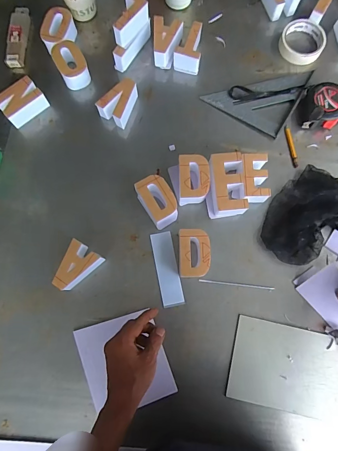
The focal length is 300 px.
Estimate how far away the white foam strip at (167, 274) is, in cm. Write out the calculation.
Opposite edges: (159, 232), (174, 306)
Physical span across the line of sight ≈ 13.8 cm
Span in the image = √((174 - 159)² + (306 - 232)²) = 76 px
Distance from the camera = focal length · physical span / span in the image = 300 · 13.8 / 76 = 54.5 cm
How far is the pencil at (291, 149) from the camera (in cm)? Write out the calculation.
Opposite edges: (286, 126), (296, 167)
Physical span across the line of sight ≈ 8.7 cm
Span in the image = √((296 - 286)² + (167 - 126)²) = 42 px
Distance from the camera = focal length · physical span / span in the image = 300 · 8.7 / 42 = 62.1 cm
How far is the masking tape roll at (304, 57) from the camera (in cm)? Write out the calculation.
Opposite edges: (278, 42), (326, 42)
Physical span across the line of sight ≈ 10.3 cm
Span in the image = 326 - 278 = 48 px
Distance from the camera = focal length · physical span / span in the image = 300 · 10.3 / 48 = 64.4 cm
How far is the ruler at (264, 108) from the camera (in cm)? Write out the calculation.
Opposite edges: (199, 97), (312, 75)
Physical span across the line of sight ≈ 23.8 cm
Span in the image = √((312 - 199)² + (97 - 75)²) = 115 px
Distance from the camera = focal length · physical span / span in the image = 300 · 23.8 / 115 = 62.1 cm
